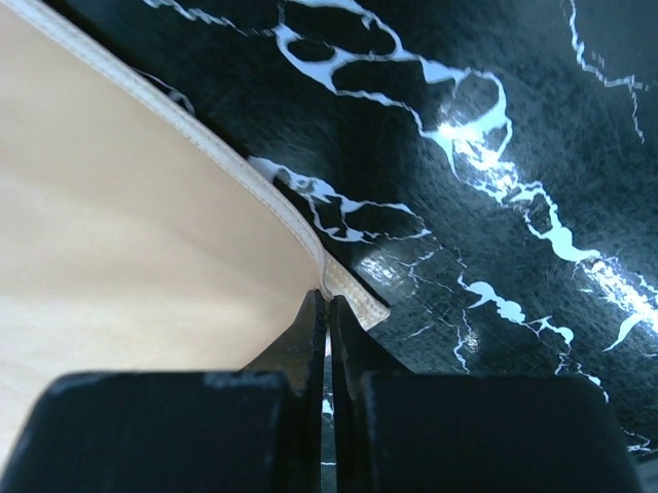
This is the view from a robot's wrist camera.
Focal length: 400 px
- In this photo, does the point at [211, 320] lie less than 100 millimetres from the point the shot was taken from? Return JSON.
- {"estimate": false}
- Please tell me whether the point at [459, 127] or the point at [220, 186] is farther from the camera. Return JSON.
- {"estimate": "point at [220, 186]"}
- Tell me how far into the scene the point at [67, 175] sits, measured from the camera. Give it in mm. Return JSON.
- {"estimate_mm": 151}
- Camera-to-point at [334, 91] range? Give it in mm. Return JSON.
- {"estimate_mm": 124}
- Compare the depth of the point at [419, 326] and the point at [145, 126]; which is closer to the camera? Return JSON.
- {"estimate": "point at [145, 126]"}
